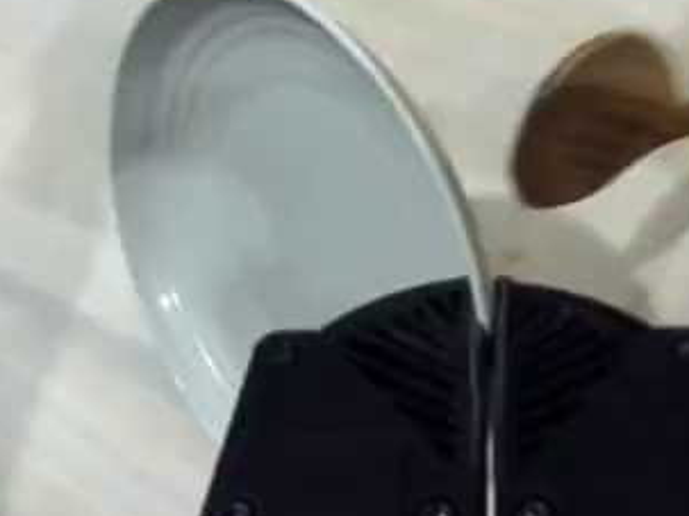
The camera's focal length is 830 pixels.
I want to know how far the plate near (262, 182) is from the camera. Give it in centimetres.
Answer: 23.5
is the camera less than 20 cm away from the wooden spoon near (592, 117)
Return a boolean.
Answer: false
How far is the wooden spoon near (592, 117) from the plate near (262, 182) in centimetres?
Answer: 12.6
